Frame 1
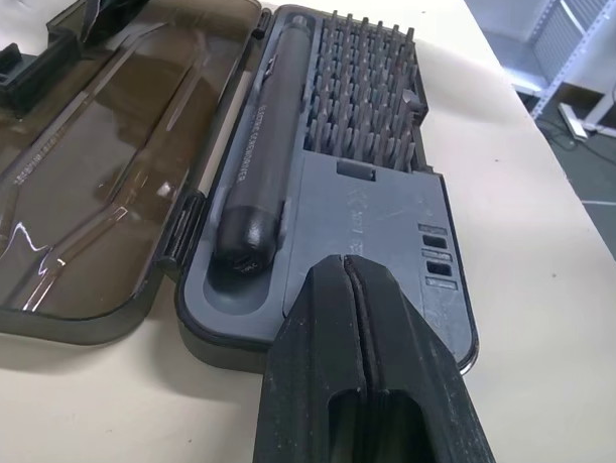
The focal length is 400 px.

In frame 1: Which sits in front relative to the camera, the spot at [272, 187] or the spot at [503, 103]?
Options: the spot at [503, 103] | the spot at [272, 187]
the spot at [272, 187]
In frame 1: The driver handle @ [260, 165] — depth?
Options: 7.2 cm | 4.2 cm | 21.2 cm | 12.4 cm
12.4 cm
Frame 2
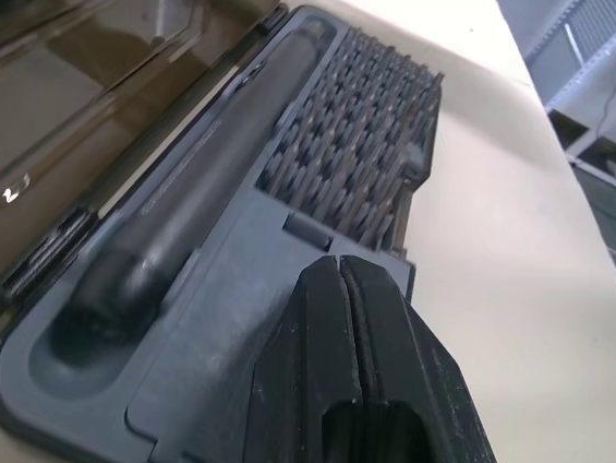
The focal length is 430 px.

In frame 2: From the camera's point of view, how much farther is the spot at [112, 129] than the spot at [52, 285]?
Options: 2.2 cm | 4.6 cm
4.6 cm
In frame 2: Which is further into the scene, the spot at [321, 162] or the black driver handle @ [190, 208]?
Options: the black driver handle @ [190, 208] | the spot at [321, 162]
the spot at [321, 162]
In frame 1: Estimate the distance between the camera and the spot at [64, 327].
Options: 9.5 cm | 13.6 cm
9.5 cm
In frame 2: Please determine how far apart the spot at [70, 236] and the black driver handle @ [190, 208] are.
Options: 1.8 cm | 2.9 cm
2.9 cm
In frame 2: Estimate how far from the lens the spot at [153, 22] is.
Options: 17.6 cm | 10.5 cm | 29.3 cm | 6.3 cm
17.6 cm
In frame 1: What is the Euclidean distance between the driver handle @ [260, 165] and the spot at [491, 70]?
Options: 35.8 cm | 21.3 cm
21.3 cm
